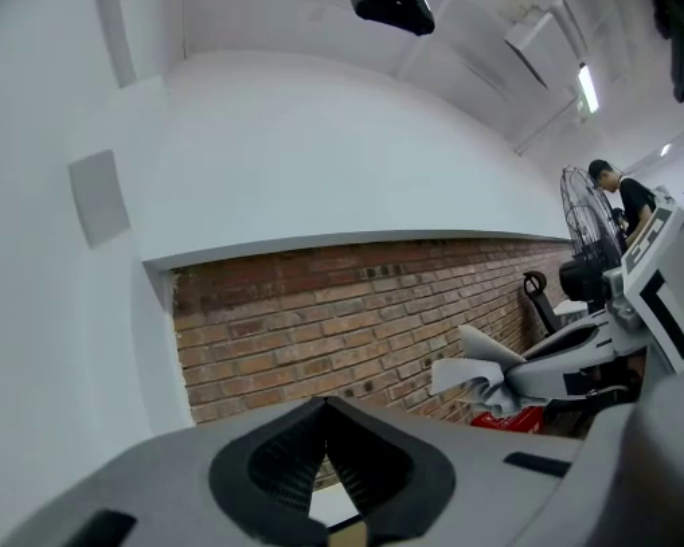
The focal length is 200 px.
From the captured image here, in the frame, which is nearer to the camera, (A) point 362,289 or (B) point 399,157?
(A) point 362,289

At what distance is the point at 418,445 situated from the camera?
0.052m

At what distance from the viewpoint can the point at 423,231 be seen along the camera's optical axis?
0.825 meters

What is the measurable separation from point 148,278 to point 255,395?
47.4 centimetres

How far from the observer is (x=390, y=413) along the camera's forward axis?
79 mm

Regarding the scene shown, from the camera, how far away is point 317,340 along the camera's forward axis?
0.648m

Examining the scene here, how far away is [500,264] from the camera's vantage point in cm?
123.4

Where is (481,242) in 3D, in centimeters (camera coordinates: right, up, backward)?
(91.6, 22.1, -121.4)

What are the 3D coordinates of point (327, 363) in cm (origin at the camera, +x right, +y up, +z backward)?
(-4.7, -30.0, -63.0)

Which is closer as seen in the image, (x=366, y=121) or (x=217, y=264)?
(x=217, y=264)

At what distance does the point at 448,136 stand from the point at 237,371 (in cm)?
185.1

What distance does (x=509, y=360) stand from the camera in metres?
0.149

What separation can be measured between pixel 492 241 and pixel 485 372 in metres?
1.519

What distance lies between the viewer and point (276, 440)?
5.7cm

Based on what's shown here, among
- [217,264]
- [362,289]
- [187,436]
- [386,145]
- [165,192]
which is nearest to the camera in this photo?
[187,436]

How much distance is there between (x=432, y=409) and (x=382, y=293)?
1.748ft

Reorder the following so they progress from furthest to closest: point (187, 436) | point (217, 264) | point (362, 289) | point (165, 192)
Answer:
point (362, 289) > point (217, 264) > point (165, 192) > point (187, 436)

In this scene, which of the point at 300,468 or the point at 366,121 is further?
the point at 366,121

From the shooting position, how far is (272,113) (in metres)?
0.722

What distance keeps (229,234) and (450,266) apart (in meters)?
1.011

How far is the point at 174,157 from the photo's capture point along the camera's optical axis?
1.672ft

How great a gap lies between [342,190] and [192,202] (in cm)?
48.1

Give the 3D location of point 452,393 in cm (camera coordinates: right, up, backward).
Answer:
(50.4, -51.7, -75.6)
